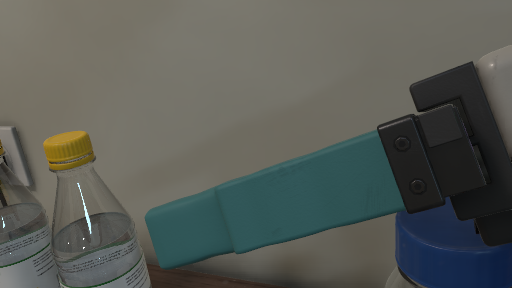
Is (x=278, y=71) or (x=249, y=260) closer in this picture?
(x=278, y=71)

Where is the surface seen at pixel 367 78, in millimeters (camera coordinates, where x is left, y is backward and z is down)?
(-93, -365, -55)

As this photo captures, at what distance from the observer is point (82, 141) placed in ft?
1.01

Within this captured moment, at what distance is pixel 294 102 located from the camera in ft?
1.31

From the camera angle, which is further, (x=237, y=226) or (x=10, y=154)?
(x=10, y=154)

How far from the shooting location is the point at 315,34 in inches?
14.55

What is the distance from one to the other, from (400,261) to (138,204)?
14.15 inches

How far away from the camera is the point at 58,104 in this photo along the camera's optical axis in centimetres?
52.2

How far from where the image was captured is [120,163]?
51.6 centimetres

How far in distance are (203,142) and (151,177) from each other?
0.09 m

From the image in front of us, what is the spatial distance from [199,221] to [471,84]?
102 millimetres

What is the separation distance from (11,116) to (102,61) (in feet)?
0.60

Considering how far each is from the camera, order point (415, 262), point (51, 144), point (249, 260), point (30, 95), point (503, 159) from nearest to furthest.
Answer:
point (503, 159), point (415, 262), point (51, 144), point (249, 260), point (30, 95)

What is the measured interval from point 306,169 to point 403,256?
0.13m

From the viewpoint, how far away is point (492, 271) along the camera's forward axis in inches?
8.47

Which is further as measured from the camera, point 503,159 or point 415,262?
point 415,262

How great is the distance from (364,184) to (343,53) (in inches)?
9.93

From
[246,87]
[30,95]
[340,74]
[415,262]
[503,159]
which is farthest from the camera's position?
[30,95]

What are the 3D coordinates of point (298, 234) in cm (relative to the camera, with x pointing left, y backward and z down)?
(-1.4, -14.2, 2.9)

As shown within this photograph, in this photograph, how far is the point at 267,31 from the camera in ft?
1.26

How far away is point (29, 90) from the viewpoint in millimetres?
533

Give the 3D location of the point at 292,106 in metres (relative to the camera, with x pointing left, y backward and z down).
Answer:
(-0.033, -0.402, -0.034)

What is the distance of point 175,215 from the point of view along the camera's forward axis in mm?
165
